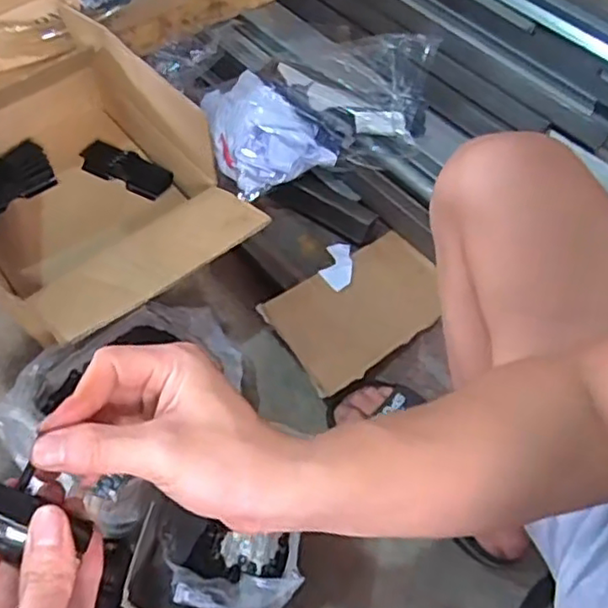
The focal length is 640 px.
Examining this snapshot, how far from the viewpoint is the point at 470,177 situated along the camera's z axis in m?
0.50

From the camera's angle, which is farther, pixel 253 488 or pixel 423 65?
pixel 423 65

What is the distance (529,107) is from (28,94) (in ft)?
2.58

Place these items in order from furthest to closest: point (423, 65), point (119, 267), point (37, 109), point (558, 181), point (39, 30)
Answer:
point (423, 65), point (37, 109), point (39, 30), point (119, 267), point (558, 181)

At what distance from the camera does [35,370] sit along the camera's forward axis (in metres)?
0.74

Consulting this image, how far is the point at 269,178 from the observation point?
89.0 cm

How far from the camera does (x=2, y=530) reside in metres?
0.31

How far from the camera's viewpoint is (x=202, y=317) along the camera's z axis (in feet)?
2.64

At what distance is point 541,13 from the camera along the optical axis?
1.11m

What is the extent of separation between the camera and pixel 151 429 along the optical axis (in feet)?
1.09

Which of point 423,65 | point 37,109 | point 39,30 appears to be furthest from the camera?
point 423,65

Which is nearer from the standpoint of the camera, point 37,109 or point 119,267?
point 119,267

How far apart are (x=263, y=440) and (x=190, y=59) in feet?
2.44

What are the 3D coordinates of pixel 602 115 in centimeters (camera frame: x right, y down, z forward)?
(49.2, -31.6, 104.8)

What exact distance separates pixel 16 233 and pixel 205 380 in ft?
2.09

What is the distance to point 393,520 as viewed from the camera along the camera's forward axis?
0.39 meters

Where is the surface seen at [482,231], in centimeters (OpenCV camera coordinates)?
(13.9, -6.1, 51.0)

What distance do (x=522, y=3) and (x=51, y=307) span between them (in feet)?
3.22

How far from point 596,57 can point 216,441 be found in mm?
1049

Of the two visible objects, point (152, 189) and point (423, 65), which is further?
point (423, 65)

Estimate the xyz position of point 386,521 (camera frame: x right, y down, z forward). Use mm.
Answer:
(45, 116, 392)

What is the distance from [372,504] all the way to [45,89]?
76.7cm

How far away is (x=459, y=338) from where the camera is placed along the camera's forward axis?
0.58m
